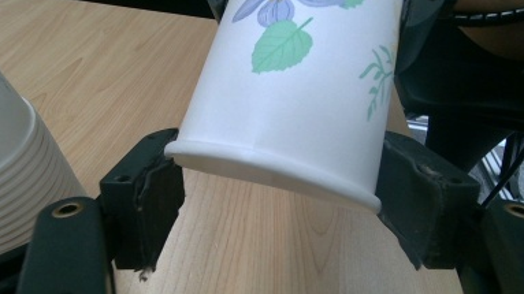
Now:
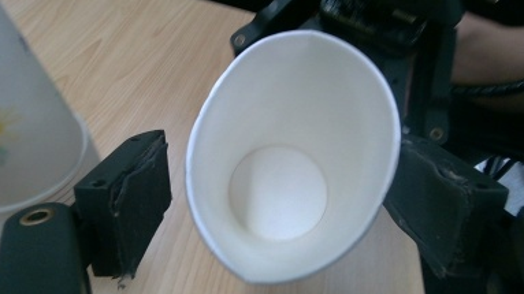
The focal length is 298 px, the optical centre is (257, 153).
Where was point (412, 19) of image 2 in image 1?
moved
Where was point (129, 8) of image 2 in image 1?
[111, 28]
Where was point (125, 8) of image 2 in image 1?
[107, 29]
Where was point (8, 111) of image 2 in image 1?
out of view
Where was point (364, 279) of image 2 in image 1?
[386, 276]
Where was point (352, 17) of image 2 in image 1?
moved
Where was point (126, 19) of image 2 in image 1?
[108, 38]
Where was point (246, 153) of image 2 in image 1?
moved
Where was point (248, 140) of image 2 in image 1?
moved
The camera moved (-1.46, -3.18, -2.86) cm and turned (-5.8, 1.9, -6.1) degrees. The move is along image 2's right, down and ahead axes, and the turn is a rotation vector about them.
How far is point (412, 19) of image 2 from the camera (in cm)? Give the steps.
In image 1: it moved, so can't triangulate
Estimated depth: about 13.3 cm
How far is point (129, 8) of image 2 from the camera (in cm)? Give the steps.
In image 1: (111, 28)
Lens distortion: small
Without the rotation = (111, 28) rotated by (5.8, -1.9, 6.1) degrees = (107, -28)
Disparity in y = -28 - 8 = -36 px
Pixels from centre = -28 - 153 = -181 px
Depth = (focal length * move down - pixels from centre * move ahead) / disparity = (298 * (-3.18) - (-181) * (-2.86)) / (-36) = (-947.64 - 517.66) / (-36) = -1465.3 / (-36) = 40.7 cm
